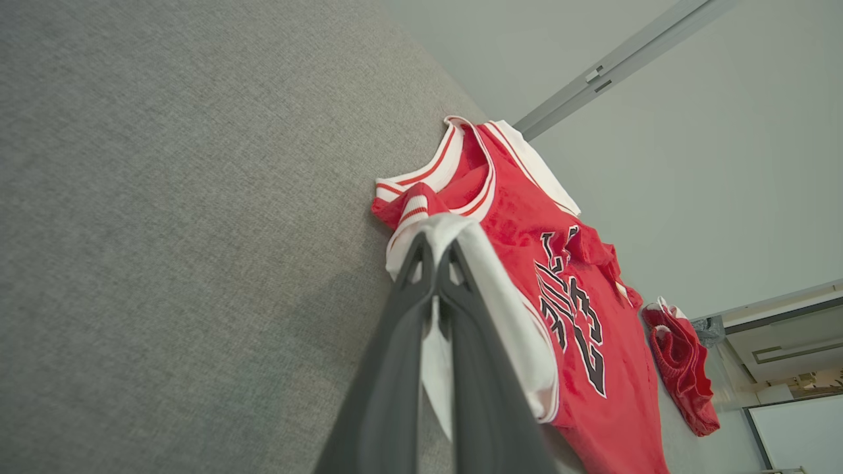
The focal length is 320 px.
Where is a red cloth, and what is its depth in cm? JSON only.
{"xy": [680, 353], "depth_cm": 42.5}
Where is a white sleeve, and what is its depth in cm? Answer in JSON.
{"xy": [534, 166], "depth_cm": 36.1}
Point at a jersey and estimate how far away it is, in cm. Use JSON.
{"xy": [487, 182], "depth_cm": 26.9}
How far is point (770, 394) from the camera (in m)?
2.964
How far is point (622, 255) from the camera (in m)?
0.952
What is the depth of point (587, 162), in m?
0.771
